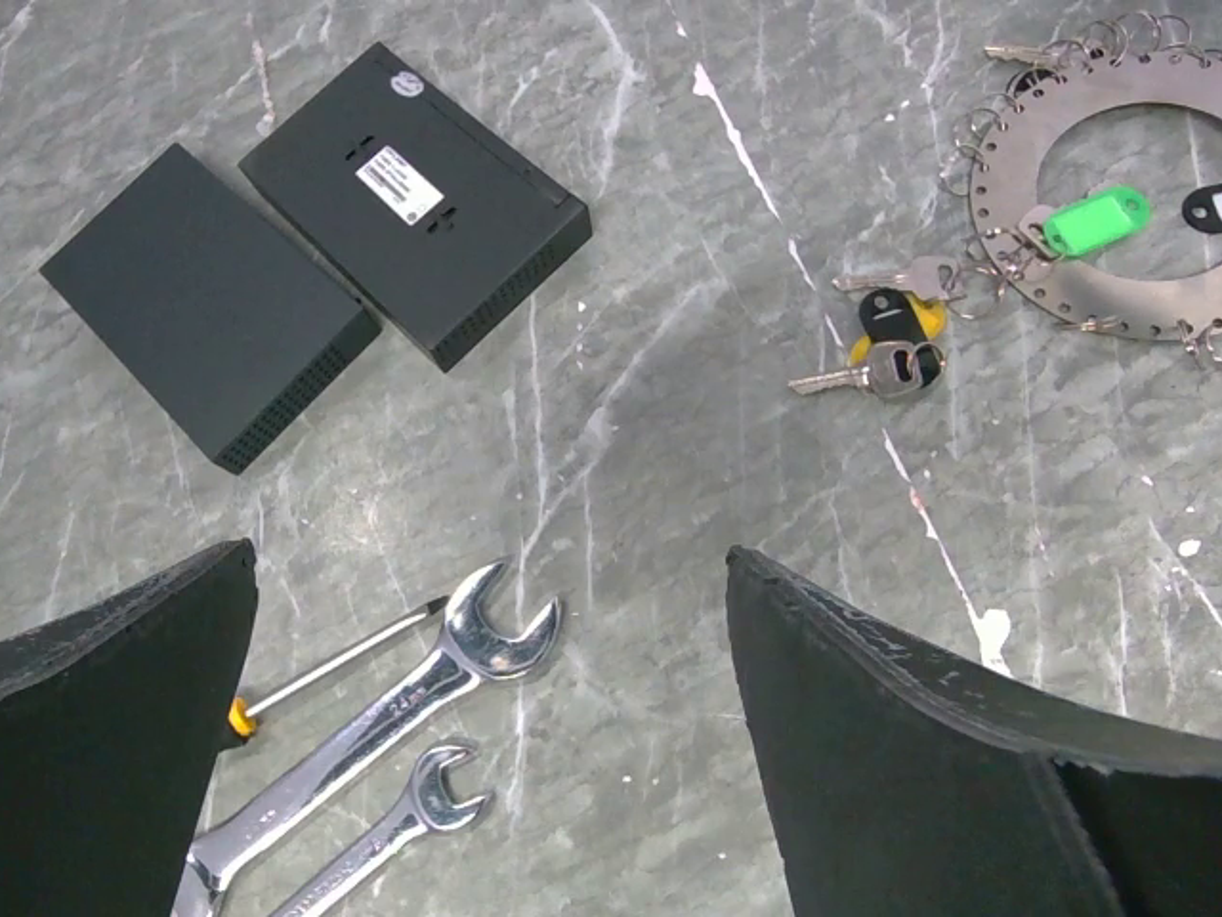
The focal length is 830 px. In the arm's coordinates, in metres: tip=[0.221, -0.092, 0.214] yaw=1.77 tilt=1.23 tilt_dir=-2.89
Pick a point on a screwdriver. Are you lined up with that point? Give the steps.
Screwdriver: pixel (337, 663)
Going straight down, the gripper lands at: (584, 667)
Offset right in the image ≈ -0.108 m
Offset up in the image ≈ 0.002 m
Image right, in the arm's axes = (cos(yaw), sin(yaw)) = (cos(1.77), sin(1.77)) = (-0.198, 0.980)
Image up, in the arm's axes = (-sin(yaw), cos(yaw)) = (-0.980, -0.198)
Move = offset right × image right + offset up × image up = -0.108 × (-0.198, 0.980) + 0.002 × (-0.980, -0.198) = (0.019, -0.106) m
Target = tip + move = (0.221, -0.092) + (0.019, -0.106) = (0.240, -0.198) m
Length of the move = √(0.019² + (-0.106)²) = 0.108 m
Lined up (within 0.02 m)? 0.108 ≥ 0.02, so no
